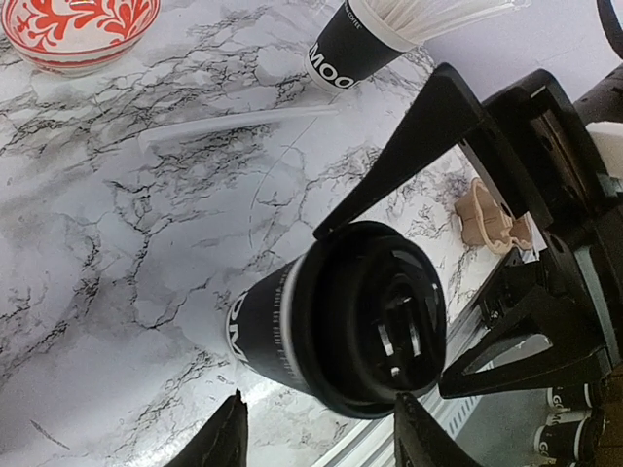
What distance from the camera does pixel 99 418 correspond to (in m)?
0.15

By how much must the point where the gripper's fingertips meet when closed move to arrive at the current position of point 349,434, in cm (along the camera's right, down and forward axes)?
(2.6, 11.2, 15.3)

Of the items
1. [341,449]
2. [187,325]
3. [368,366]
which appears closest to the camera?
[368,366]

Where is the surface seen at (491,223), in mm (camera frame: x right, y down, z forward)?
(249, -24, 428)

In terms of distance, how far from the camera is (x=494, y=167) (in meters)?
0.13

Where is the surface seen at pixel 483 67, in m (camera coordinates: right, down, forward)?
(0.326, -0.340, 0.532)

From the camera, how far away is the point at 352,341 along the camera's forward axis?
106mm

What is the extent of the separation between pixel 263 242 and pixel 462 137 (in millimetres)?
180

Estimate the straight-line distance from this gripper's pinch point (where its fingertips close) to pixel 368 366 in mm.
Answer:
23

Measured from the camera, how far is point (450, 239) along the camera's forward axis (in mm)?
394

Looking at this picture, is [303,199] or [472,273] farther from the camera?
[472,273]

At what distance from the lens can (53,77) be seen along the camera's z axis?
0.17m

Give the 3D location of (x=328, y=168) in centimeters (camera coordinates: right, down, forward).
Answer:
(1.0, -6.7, 30.2)

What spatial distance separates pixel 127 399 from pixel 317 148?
0.848 feet

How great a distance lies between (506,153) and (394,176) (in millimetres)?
53

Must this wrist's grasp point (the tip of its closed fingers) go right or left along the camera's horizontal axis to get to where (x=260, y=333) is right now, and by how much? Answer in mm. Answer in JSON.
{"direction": "left", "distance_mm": 26}

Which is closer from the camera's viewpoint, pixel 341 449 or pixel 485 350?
pixel 485 350

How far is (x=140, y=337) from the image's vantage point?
177 millimetres

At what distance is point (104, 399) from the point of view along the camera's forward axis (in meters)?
0.15

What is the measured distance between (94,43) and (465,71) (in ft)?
2.07

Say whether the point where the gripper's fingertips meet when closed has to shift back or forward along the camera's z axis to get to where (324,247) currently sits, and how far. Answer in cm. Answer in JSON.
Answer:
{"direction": "forward", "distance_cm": 3.2}

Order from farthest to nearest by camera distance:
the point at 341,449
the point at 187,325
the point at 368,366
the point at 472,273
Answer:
the point at 472,273 → the point at 341,449 → the point at 187,325 → the point at 368,366

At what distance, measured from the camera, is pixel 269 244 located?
24.7 centimetres

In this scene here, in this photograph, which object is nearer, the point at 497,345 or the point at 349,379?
the point at 349,379

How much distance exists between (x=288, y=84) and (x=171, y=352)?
0.863 feet

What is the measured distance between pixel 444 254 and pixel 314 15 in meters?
0.35

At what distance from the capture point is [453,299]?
0.37m
